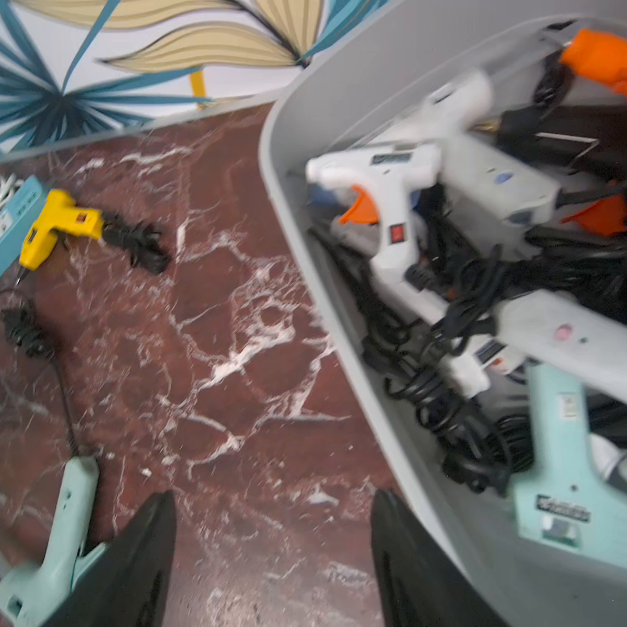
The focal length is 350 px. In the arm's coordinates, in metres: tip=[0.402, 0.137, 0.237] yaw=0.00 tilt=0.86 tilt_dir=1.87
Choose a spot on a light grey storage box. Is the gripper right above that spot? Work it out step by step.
Light grey storage box: pixel (423, 40)
Going straight down, the gripper lands at: (360, 466)
Offset right in the picture ≈ 0.089 m
Offset up in the picture ≈ 0.335 m
Picture right, in the arm's axes = (cos(yaw), sin(yaw)) = (cos(0.00), sin(0.00)) = (1.000, 0.000)
Picture up, in the arm's axes = (-sin(yaw), cos(yaw)) = (0.000, 1.000)
Move = offset right × picture right + offset up × picture up = 0.089 × (1.000, 0.000) + 0.335 × (0.000, 1.000) = (0.089, 0.335) m
Target = tip + move = (0.402, 0.137) + (0.089, 0.335) = (0.491, 0.472) m
Length of the move = √(0.089² + 0.335²) = 0.347 m
Lined up (within 0.02 m)? 0.347 ≥ 0.02, so no
